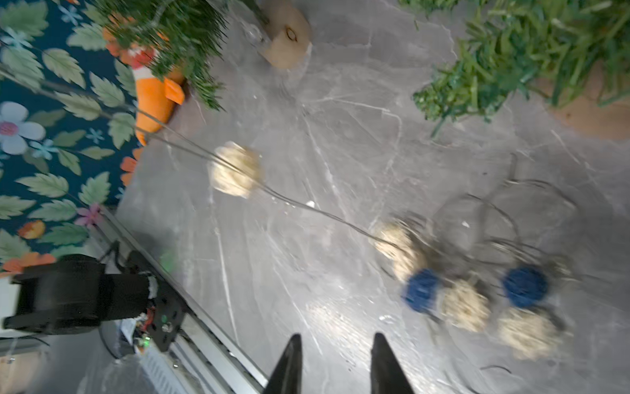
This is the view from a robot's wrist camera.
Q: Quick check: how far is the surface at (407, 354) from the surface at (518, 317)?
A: approximately 0.097 meters
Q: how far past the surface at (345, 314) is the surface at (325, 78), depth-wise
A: approximately 0.088 meters
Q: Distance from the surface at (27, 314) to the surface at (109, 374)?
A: approximately 0.218 meters
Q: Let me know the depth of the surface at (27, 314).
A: approximately 0.337 meters
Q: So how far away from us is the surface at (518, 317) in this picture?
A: approximately 0.206 meters
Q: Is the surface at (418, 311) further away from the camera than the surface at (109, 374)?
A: no
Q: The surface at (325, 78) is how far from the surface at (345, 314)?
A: approximately 0.283 meters
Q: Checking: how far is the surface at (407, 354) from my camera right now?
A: approximately 0.244 meters
